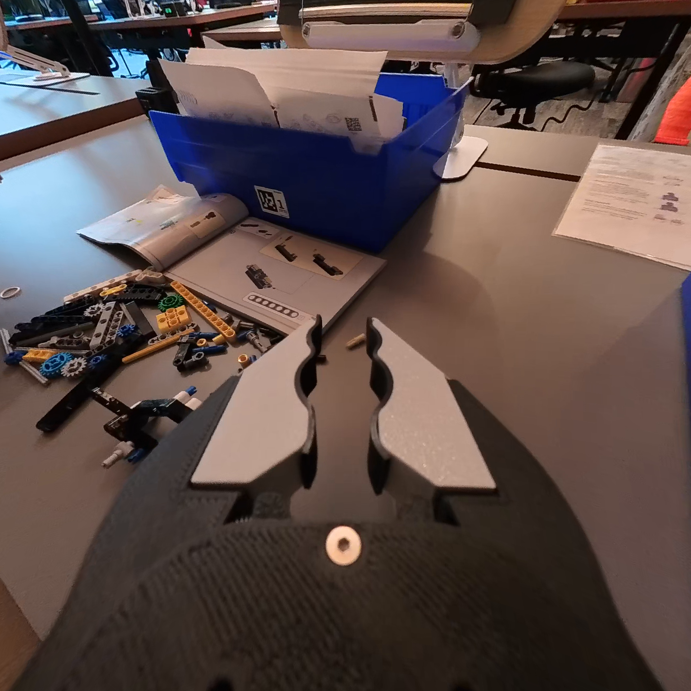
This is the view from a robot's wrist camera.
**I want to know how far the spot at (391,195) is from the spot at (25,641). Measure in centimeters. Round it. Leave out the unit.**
35

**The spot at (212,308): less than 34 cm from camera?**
yes

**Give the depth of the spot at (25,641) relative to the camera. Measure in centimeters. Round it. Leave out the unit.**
13

